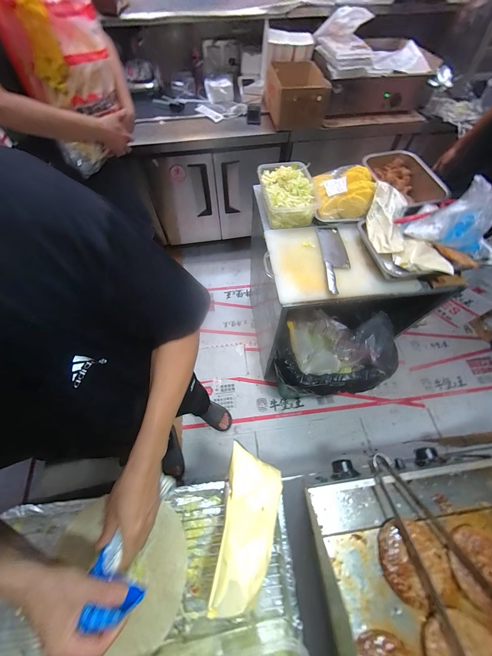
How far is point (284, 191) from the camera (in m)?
0.826
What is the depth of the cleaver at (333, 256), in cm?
77.5
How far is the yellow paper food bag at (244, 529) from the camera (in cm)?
45.0
